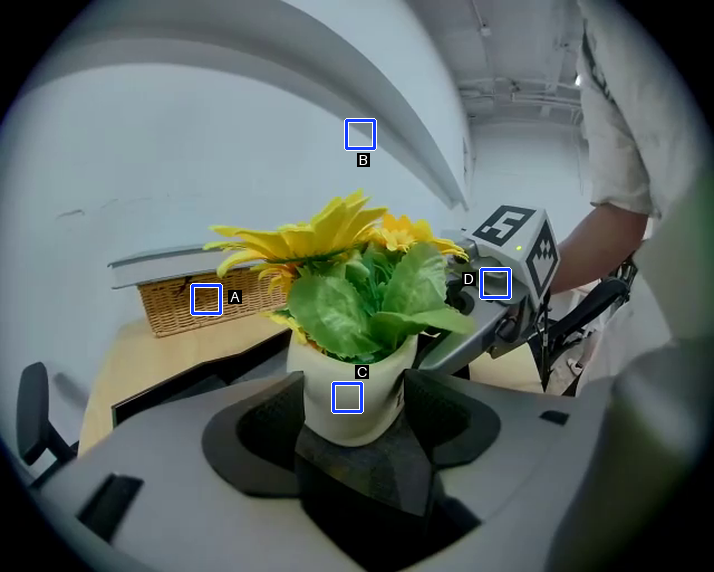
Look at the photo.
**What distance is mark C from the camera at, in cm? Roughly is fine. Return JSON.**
{"estimate_cm": 8}

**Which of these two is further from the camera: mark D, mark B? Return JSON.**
{"estimate": "mark B"}

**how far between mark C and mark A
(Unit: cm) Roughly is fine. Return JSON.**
{"estimate_cm": 30}

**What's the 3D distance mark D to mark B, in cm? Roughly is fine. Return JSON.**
{"estimate_cm": 76}

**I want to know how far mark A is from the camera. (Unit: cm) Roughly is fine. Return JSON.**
{"estimate_cm": 24}

